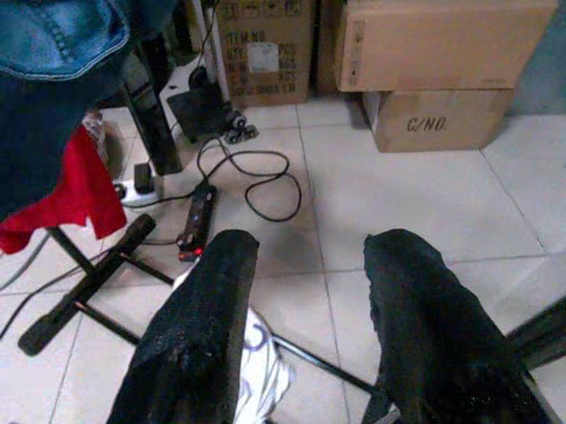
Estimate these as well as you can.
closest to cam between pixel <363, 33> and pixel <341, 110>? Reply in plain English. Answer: Checking pixel <363, 33> against pixel <341, 110>, the one with less depth is pixel <363, 33>.
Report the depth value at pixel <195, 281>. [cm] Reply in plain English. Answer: The camera depth at pixel <195, 281> is 7.2 cm.
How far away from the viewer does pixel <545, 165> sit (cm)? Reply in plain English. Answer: Pixel <545, 165> lies at roughly 94.5 cm from the camera.
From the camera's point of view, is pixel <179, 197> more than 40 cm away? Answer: Yes.
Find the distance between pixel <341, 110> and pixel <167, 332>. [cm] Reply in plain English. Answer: A string stretched from pixel <341, 110> to pixel <167, 332> would measure 113.4 cm.
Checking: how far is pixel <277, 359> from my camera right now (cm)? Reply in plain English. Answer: The z-distance from the camera to pixel <277, 359> is 65.6 cm.
